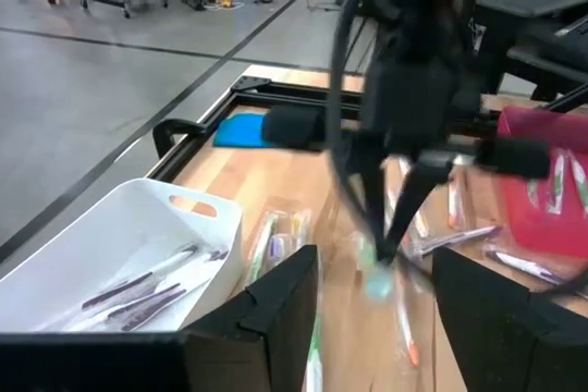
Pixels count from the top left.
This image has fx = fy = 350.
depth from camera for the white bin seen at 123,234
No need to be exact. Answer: 14 in
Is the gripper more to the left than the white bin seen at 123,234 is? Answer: no
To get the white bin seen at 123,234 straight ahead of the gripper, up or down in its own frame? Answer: down
